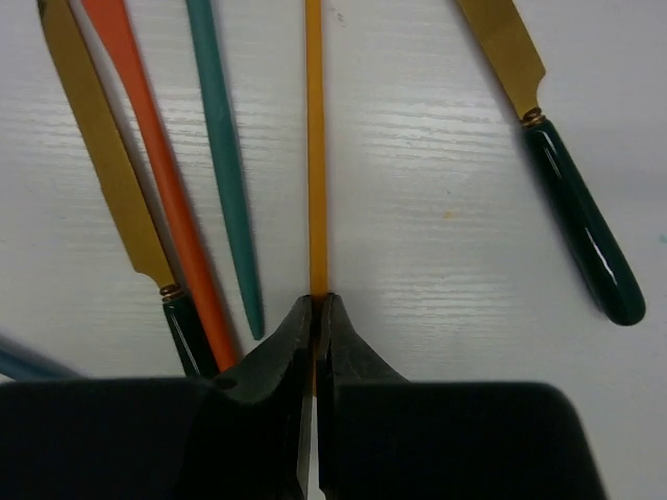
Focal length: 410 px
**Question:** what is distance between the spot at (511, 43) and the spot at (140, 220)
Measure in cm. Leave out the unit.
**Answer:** 13.6

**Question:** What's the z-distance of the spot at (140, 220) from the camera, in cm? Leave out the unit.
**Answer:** 14.1

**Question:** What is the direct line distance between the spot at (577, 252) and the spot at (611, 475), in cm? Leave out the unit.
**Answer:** 10.2

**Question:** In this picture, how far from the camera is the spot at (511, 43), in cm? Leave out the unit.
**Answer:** 13.1

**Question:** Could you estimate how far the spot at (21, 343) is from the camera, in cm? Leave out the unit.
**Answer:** 15.2

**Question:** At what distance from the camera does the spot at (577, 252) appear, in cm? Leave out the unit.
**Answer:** 14.4

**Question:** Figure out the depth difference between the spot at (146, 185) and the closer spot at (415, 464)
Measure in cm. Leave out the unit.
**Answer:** 11.0

